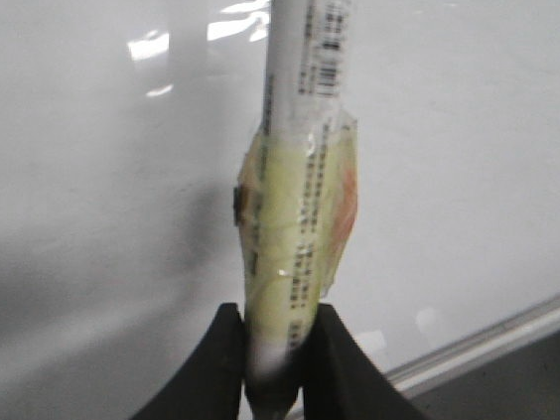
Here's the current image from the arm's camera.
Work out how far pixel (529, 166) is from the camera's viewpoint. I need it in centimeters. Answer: Maybe 21 centimeters.
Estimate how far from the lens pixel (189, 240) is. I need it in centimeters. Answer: Estimated at 16 centimeters.
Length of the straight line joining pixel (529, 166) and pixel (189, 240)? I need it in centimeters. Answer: approx 15 centimeters
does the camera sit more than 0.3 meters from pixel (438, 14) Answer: No.
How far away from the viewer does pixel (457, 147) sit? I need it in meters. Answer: Looks like 0.19 meters.
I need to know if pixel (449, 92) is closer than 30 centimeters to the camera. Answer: Yes.
